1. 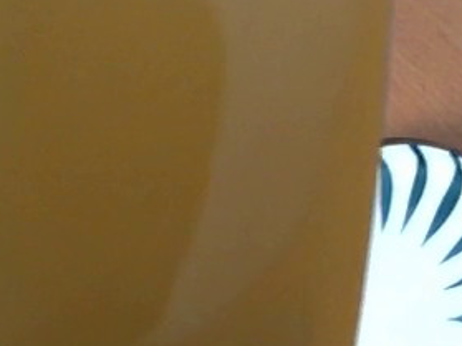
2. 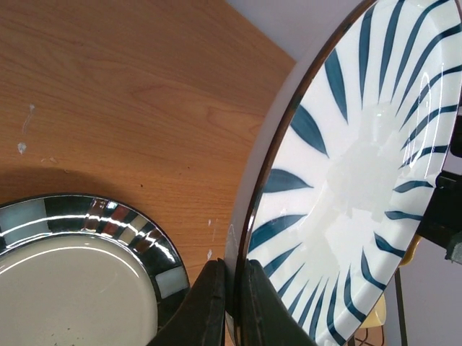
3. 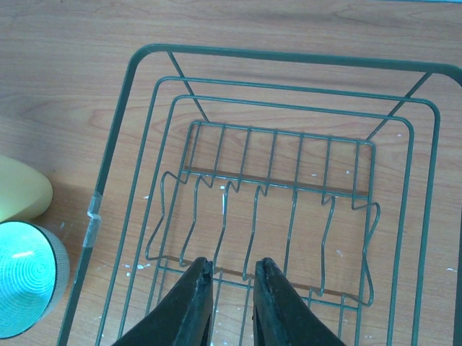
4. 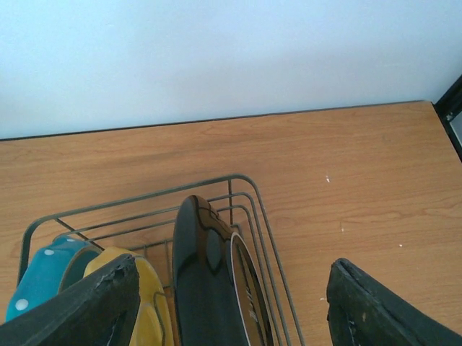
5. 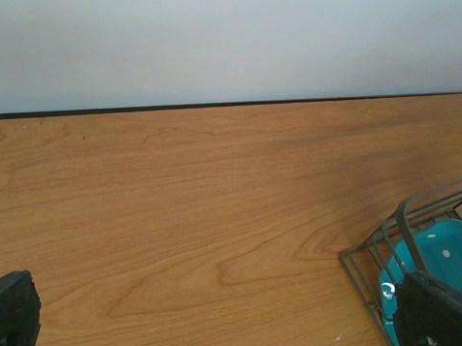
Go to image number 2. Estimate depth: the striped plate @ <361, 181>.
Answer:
15.1 centimeters
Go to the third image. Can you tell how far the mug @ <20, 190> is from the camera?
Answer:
30.7 centimeters
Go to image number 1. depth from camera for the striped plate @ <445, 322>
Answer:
32.0 centimeters
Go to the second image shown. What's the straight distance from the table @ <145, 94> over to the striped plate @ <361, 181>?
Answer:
24.0 centimeters
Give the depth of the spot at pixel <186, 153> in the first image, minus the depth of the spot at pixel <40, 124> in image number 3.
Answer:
-32.6 centimeters
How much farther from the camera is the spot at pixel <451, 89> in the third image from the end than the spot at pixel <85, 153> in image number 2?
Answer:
5.3 centimeters
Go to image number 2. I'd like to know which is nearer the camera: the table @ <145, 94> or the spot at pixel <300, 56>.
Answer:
the table @ <145, 94>
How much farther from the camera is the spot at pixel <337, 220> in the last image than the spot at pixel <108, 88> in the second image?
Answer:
18.2 centimeters
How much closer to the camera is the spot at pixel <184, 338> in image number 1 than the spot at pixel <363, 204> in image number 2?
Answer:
10.6 centimeters
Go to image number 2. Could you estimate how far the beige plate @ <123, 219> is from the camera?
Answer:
24.4 centimeters
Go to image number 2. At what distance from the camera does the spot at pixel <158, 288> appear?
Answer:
26.4 centimeters
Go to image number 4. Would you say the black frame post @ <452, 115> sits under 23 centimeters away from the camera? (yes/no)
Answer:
no
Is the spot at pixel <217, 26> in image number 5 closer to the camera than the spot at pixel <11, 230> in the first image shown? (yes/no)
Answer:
no
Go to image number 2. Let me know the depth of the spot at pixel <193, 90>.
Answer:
35.9 centimeters
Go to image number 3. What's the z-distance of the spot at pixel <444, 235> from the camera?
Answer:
27.7 centimeters
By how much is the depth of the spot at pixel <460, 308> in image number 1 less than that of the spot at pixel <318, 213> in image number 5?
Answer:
13.4 centimeters
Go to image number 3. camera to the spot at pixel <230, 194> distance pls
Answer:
32.0 centimeters
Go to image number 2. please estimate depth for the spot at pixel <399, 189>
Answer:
18.3 centimeters
